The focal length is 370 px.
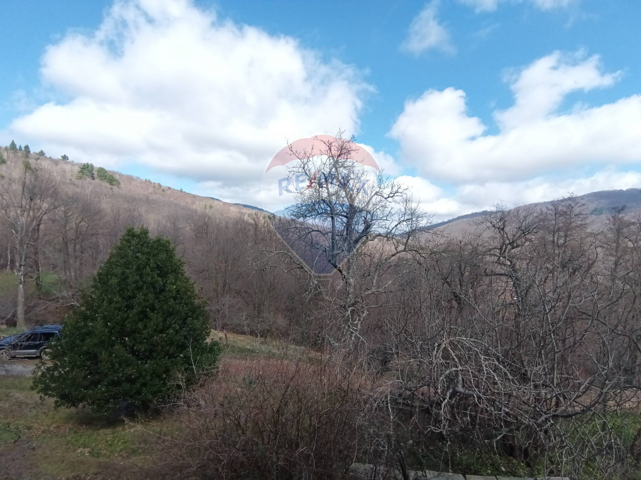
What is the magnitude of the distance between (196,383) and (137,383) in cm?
139

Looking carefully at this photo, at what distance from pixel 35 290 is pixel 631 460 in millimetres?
30459

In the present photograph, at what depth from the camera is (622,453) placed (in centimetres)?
417

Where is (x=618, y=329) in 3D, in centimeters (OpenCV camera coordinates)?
(448, 135, 562)

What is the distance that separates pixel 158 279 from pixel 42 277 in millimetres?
23921

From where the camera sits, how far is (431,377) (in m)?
4.13

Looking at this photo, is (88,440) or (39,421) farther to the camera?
(39,421)

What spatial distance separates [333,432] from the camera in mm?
3750

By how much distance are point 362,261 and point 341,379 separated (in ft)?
29.5

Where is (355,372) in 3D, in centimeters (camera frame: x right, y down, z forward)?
(42, 159, 446)

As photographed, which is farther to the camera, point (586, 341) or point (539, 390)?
point (586, 341)

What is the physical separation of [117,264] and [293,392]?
551 centimetres

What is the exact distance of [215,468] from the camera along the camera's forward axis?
3862 millimetres

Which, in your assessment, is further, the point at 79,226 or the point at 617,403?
the point at 79,226

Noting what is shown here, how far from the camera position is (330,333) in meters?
9.44

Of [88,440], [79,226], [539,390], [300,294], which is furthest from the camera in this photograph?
[79,226]

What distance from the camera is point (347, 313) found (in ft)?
29.3

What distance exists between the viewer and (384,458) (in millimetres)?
3698

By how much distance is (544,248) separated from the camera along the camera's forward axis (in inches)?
206

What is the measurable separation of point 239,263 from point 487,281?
19.6m

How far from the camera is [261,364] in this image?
16.3ft

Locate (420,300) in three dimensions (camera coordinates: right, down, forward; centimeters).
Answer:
(147, 90, 550)

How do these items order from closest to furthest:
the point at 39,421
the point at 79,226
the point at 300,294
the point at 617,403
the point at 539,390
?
the point at 539,390
the point at 617,403
the point at 39,421
the point at 300,294
the point at 79,226
